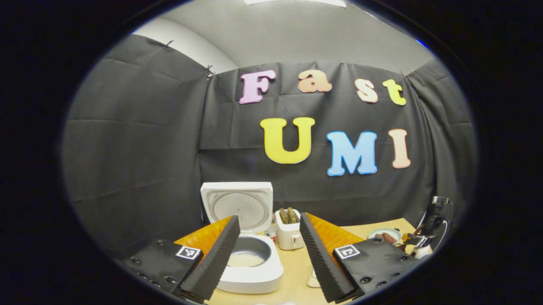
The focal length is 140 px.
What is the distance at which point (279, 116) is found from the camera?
94.0 centimetres

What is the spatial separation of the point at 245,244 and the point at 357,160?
0.847 metres

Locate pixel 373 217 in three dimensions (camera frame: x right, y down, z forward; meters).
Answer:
(0.762, 0.539, 0.724)

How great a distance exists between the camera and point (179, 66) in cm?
72.8

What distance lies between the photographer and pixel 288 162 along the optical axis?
0.897 meters

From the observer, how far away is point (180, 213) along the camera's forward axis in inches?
29.83

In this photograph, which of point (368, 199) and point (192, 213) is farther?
point (192, 213)

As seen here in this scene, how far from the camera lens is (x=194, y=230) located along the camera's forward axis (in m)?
0.822

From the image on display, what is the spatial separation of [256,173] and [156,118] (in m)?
0.811

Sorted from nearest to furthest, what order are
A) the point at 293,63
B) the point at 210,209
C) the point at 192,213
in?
the point at 210,209 → the point at 192,213 → the point at 293,63

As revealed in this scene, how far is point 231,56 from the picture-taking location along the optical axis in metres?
2.256

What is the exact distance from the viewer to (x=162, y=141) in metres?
0.701

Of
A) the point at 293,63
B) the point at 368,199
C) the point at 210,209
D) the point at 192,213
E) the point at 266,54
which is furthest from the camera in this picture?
the point at 266,54

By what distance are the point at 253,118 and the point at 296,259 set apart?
1.019 m

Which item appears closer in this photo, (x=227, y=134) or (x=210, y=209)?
(x=210, y=209)

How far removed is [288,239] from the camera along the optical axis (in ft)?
1.696

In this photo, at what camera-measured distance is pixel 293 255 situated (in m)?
0.481

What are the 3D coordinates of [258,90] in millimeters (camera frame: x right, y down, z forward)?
(-104, -568, 1019)

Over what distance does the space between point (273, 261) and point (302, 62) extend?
1.435 metres

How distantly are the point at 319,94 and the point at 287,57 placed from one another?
210.3 cm

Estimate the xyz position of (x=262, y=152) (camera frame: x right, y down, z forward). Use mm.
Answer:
(-59, 3, 944)

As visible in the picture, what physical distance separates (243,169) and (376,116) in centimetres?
106.3

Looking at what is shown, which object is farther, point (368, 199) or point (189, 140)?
point (189, 140)
